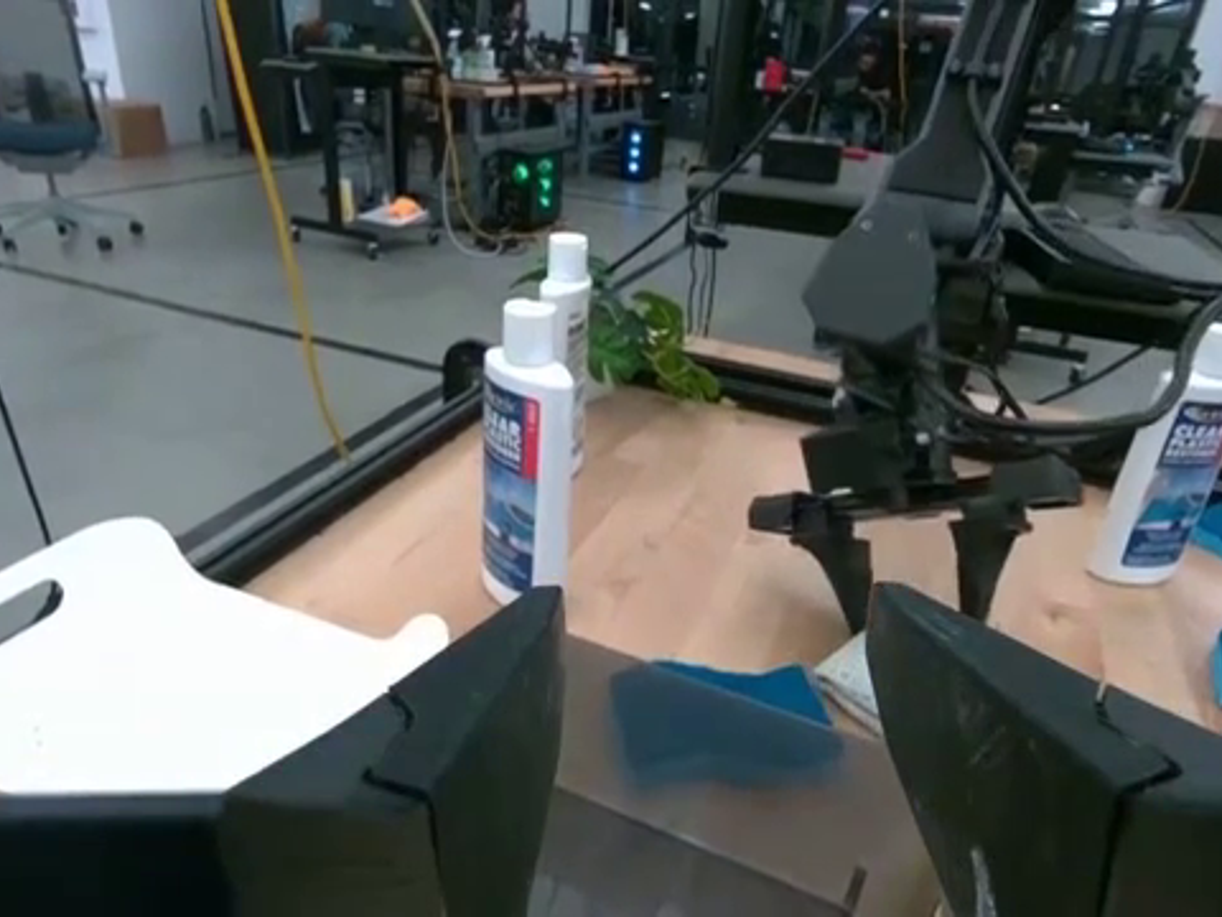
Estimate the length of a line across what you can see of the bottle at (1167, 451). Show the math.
True size ≈ 6.1 cm
Endpoints: (1137, 438), (1219, 474)
Size in the image = √((1219 - 1137)² + (474 - 438)²) = 90 px
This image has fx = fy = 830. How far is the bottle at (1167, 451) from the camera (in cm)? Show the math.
Depth = focal length × true size / size in the image = 830 × 6.1 / 90 = 56.3 cm
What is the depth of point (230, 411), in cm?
265.2
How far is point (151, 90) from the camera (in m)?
5.318
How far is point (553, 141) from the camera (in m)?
5.216
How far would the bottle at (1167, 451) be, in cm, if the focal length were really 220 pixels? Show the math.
Depth = focal length × true size / size in the image = 220 × 6.1 / 90 = 14.9 cm
